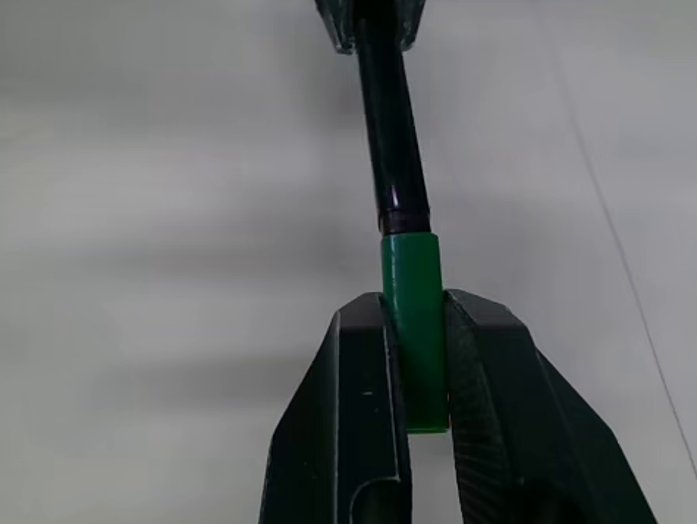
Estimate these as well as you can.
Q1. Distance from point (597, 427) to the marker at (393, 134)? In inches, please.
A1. Approximately 2.4in.

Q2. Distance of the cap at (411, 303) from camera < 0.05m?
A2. no

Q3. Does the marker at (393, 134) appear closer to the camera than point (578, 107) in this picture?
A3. yes

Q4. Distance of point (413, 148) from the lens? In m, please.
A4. Maybe 0.107m.

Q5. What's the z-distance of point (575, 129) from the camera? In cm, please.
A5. 30.3cm or so.

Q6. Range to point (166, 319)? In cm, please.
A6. About 17.5cm from the camera.

